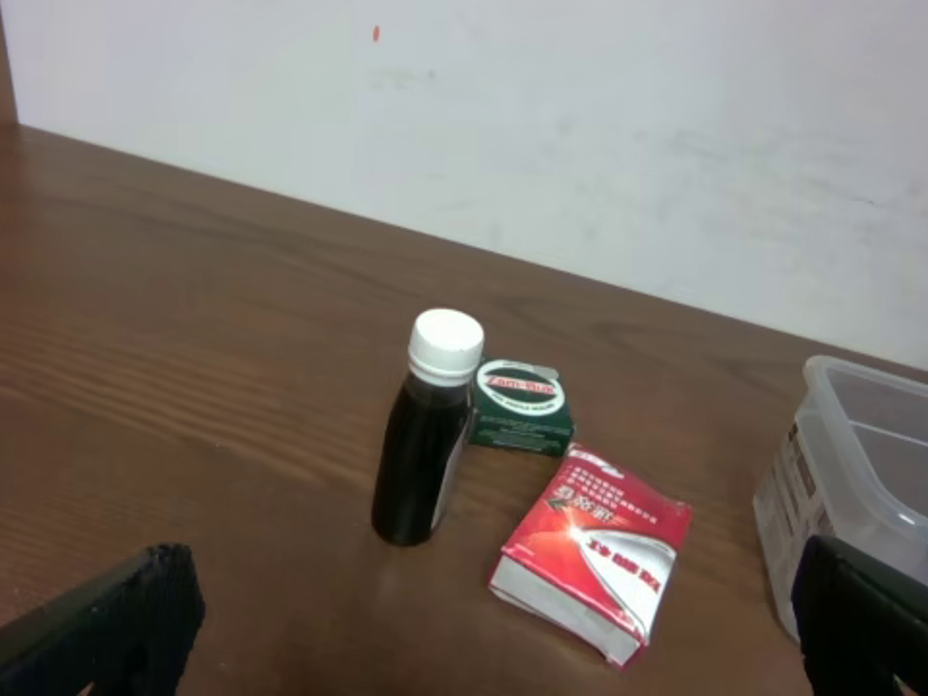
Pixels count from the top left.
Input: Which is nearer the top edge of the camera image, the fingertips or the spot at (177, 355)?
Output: the spot at (177, 355)
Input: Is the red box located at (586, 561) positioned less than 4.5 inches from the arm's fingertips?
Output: no
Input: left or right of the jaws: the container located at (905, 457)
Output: right
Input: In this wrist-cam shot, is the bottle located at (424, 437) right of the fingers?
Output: no
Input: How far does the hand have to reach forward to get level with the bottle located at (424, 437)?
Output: 15.2 centimeters
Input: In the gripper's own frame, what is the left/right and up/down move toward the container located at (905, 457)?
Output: right 21.8 centimeters, down 11.9 centimeters
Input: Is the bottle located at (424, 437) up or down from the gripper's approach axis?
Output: down
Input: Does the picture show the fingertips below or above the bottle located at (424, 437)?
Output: below
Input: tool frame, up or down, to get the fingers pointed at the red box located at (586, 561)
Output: down
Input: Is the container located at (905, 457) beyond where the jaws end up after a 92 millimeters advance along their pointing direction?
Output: yes
